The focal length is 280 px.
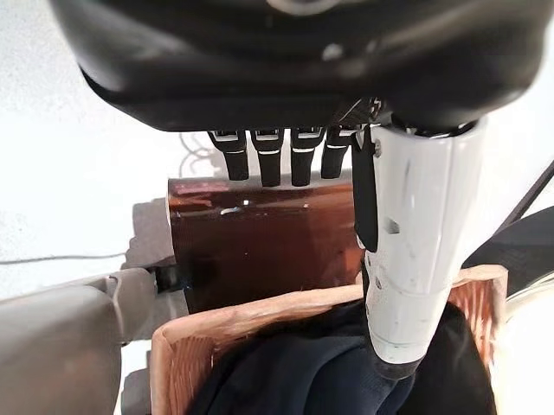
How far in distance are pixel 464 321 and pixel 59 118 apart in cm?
55.6

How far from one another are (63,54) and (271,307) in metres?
0.501

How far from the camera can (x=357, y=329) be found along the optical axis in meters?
0.185

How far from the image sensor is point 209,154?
45.9 cm

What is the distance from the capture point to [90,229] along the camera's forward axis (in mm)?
418

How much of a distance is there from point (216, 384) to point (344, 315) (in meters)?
0.105

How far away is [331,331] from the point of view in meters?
0.193

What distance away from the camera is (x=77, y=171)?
0.416 metres

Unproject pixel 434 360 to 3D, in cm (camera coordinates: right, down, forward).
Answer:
(9.3, 9.7, 17.3)

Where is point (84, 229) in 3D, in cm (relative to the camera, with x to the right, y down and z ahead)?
(-30.1, 3.7, 41.7)

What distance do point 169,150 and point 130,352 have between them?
1.063ft

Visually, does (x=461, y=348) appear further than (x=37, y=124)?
No

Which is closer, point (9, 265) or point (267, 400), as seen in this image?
point (267, 400)

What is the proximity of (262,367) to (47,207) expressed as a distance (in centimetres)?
41.5

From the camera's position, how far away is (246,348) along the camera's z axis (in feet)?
0.702

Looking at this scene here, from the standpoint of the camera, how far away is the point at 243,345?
216mm

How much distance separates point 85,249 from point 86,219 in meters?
0.046

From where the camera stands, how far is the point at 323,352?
0.174m

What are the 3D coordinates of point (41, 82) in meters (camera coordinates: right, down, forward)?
(-0.366, -0.185, 0.413)

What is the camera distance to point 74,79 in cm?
41.9

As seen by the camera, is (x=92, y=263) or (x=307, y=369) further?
(x=92, y=263)
